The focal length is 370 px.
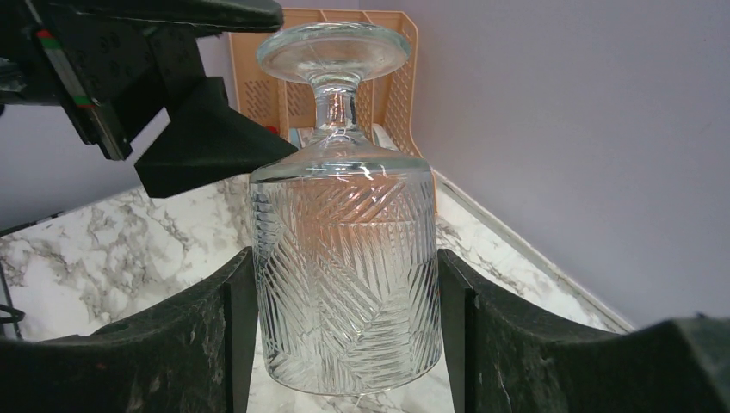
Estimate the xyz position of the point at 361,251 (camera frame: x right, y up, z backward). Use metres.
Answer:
(-0.002, -0.013, -0.110)

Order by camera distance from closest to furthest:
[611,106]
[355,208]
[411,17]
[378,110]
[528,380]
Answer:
[528,380], [355,208], [611,106], [411,17], [378,110]

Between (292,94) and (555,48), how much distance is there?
1.591ft

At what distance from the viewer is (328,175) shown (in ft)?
0.353

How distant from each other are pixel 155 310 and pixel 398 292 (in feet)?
0.214

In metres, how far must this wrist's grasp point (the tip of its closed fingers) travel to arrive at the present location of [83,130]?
0.129

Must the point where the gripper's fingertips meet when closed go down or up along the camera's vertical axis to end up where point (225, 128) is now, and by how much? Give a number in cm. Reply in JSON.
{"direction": "up", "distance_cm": 5.9}

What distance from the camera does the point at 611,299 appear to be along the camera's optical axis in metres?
0.640

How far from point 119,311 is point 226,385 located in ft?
1.768

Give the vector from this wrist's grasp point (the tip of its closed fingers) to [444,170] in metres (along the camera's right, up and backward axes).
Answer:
(0.176, 0.102, -0.674)

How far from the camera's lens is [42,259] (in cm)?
56.2

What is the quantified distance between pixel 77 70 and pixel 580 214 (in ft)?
2.209

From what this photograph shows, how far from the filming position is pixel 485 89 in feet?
2.169

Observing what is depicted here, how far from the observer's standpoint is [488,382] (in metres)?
0.082

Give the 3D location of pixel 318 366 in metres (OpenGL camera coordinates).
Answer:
(-0.014, -0.047, -0.111)

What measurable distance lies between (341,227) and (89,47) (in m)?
0.130

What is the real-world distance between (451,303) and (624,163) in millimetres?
552

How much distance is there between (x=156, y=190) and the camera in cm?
18.1

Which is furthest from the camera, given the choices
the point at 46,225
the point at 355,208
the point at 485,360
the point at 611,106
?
the point at 46,225

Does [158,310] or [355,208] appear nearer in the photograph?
[158,310]

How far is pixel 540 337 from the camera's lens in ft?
0.202

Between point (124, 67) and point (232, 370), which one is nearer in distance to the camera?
point (232, 370)

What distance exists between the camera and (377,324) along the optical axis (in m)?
0.112

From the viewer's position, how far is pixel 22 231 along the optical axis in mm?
589

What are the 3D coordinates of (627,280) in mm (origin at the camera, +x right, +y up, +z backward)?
(425, -117, -605)

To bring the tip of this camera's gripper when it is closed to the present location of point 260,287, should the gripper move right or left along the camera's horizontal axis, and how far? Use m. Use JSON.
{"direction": "left", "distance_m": 0.030}

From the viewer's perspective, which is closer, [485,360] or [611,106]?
[485,360]
